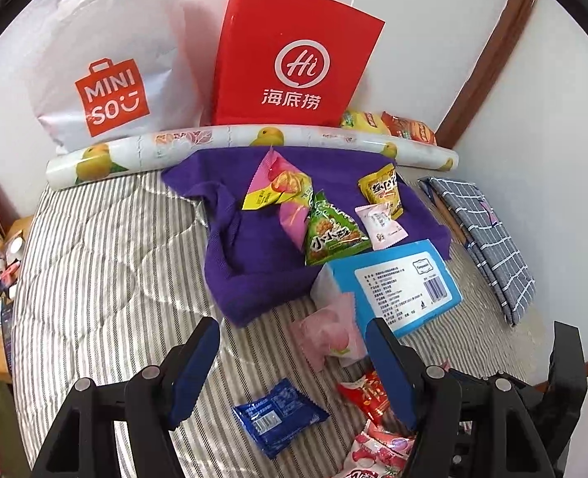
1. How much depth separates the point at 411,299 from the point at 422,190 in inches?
10.7
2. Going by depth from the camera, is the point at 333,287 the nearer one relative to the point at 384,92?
yes
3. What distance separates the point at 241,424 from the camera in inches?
6.5
